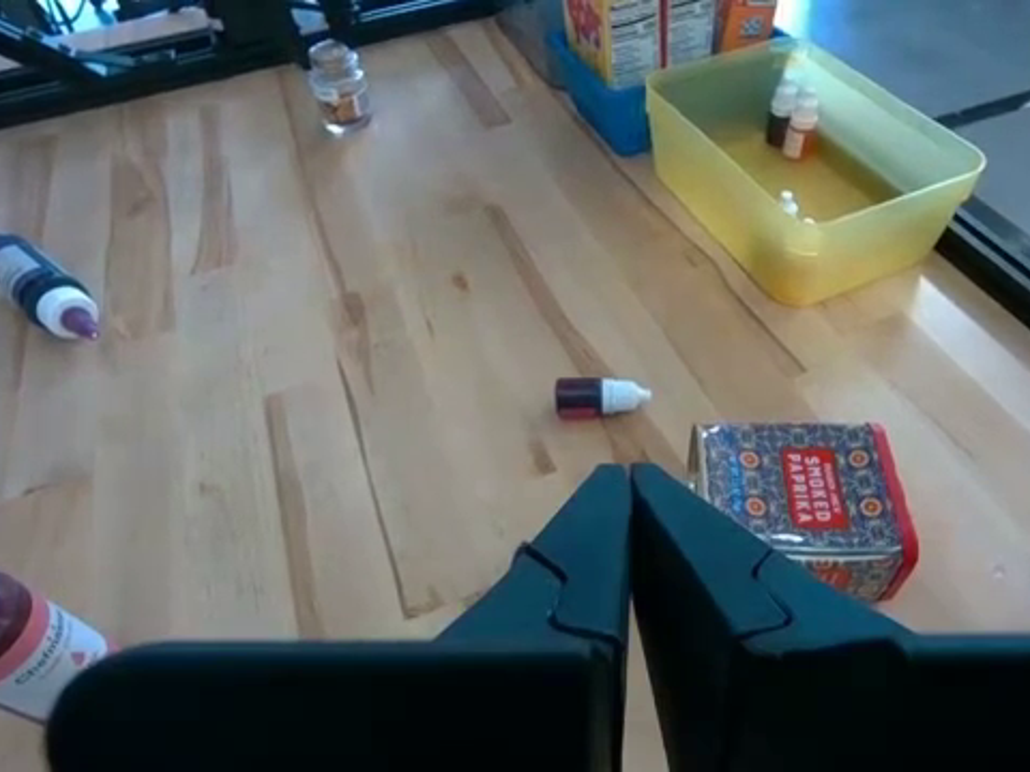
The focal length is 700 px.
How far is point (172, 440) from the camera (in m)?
0.37
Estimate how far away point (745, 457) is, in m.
0.29
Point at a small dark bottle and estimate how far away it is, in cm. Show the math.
Pixel: (50, 297)
Edges: (23, 309), (56, 267)
Span in pixels = sqrt((56 - 23)^2 + (309 - 267)^2) = 53 px
Real span: about 3.0 cm
Depth = focal length * real span / span in pixels = 700 * 3.0 / 53 = 39.6 cm
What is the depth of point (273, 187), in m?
0.51
